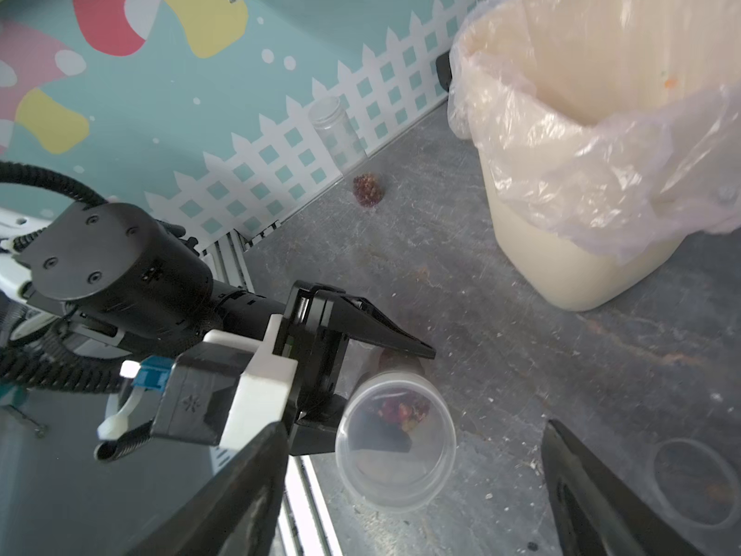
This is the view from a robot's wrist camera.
fingertip-to-lid at column 396, row 437 lateral offset: Left: 9 millimetres.
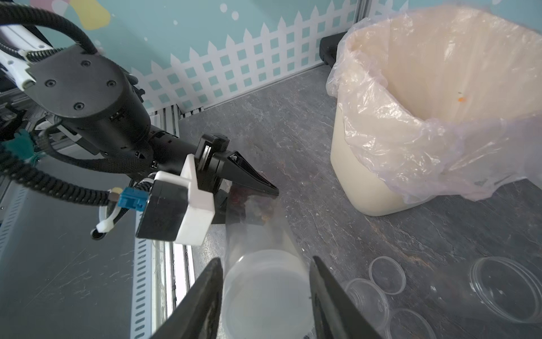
fingertip-to-lid at column 386, row 273 lateral offset: Right: 216 millimetres.
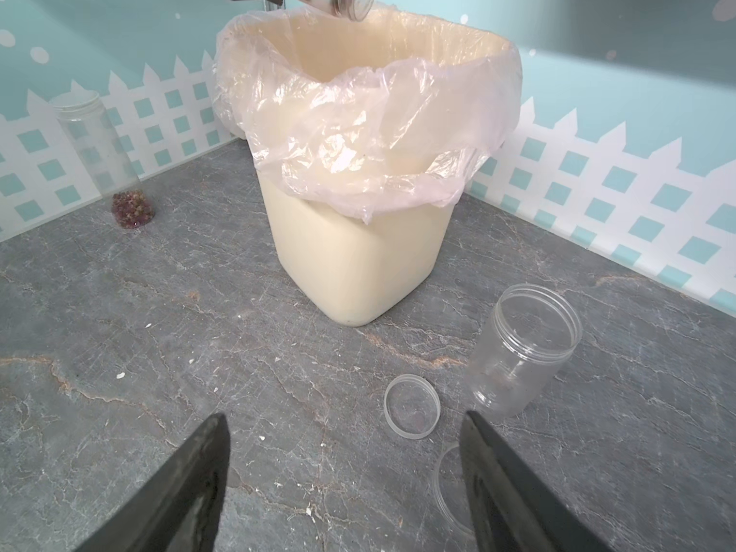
fingertip-to-thin plastic liner at column 371, row 110 lateral offset: Right: 13 millimetres.
